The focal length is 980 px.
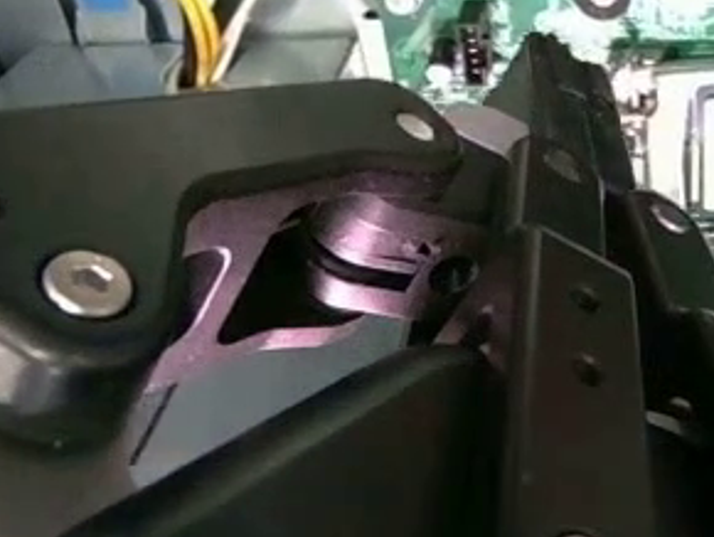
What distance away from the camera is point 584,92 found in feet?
0.486

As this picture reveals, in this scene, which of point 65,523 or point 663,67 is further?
point 663,67

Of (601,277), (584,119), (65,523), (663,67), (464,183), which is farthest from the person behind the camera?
(663,67)

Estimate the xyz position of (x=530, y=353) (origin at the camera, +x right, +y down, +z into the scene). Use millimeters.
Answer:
(15, 7, 82)

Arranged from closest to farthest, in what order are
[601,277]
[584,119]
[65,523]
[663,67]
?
[65,523]
[601,277]
[584,119]
[663,67]

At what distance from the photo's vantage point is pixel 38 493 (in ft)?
0.233

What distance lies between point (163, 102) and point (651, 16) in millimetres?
135

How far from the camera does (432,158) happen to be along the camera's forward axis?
0.361 ft

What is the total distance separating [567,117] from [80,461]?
0.088 meters

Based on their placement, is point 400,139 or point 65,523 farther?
point 400,139

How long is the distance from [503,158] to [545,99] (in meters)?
0.019

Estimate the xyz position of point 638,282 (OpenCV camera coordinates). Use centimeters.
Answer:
(3.3, 0.2, 11.2)

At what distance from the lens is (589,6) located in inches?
7.88

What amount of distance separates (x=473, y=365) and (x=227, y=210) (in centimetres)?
2.7

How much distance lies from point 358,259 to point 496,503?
50 mm

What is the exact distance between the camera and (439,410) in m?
0.082

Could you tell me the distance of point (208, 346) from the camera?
10.3 centimetres

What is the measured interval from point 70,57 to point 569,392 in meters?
0.200

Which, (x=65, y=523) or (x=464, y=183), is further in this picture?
(x=464, y=183)

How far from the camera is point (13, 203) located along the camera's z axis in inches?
3.08

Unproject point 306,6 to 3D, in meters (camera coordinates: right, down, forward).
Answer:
(-0.012, -0.062, 0.228)

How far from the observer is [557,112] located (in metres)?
0.137

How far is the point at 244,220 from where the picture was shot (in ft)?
0.321
